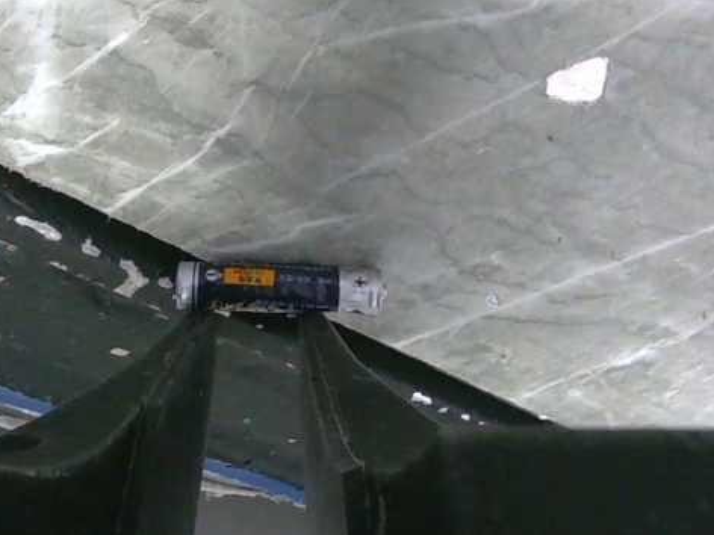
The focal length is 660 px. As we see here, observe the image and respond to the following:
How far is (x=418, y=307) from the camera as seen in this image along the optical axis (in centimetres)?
15.2

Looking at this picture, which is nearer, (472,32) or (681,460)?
(681,460)

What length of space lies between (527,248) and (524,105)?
0.035 m

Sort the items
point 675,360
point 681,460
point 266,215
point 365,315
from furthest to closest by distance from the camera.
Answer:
point 675,360 > point 365,315 > point 266,215 > point 681,460

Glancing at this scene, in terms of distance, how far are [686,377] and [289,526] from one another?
127 mm

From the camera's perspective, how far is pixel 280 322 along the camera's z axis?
15.2 centimetres

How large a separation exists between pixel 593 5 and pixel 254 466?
152mm

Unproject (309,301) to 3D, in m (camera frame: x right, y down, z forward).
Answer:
(-0.010, 0.007, 0.139)

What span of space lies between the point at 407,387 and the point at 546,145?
3.07 inches

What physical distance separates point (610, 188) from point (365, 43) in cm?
5.7

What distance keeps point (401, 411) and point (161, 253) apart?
0.231ft

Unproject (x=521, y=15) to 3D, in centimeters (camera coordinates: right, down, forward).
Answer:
(2.5, -3.9, 10.4)

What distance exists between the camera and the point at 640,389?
0.181 m

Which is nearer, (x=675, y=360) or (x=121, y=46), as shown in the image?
(x=121, y=46)

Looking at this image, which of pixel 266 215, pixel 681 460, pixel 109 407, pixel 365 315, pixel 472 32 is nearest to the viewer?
pixel 681 460

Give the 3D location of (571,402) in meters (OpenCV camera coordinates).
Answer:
(0.056, 0.036, 0.184)

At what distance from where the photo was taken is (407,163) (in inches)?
4.82

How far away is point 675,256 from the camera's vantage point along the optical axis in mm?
145

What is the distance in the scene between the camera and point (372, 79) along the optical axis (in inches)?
4.29

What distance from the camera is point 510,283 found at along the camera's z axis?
14.8 cm

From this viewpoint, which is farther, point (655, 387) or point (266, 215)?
point (655, 387)

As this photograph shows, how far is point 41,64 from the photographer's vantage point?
101 millimetres

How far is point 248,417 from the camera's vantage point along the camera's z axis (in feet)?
0.584
